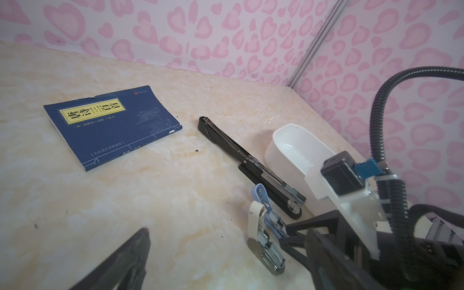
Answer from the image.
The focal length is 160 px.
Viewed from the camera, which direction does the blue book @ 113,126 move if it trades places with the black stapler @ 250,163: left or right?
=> right
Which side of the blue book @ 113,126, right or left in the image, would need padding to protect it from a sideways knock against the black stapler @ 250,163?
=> right
